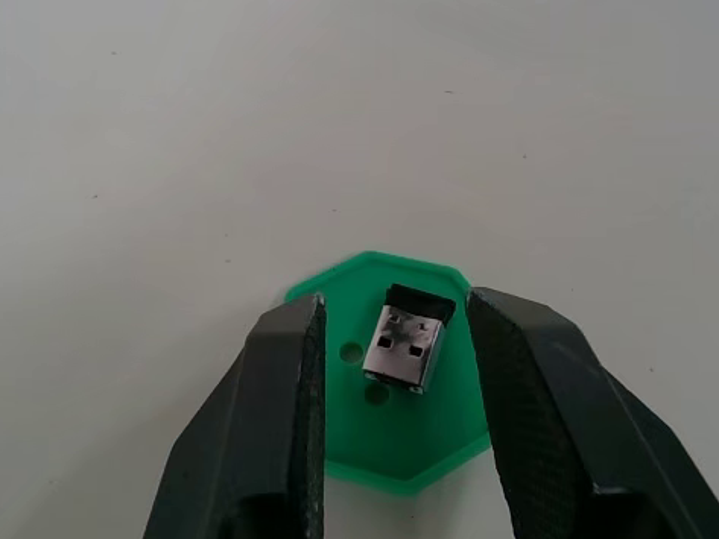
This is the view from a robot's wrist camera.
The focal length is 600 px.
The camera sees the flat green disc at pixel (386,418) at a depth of 11 centimeters.
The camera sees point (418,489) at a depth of 11 centimeters.
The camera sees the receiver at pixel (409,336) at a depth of 12 centimeters.
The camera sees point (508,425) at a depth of 8 centimeters.
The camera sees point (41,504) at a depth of 12 centimeters.
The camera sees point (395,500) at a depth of 11 centimeters.
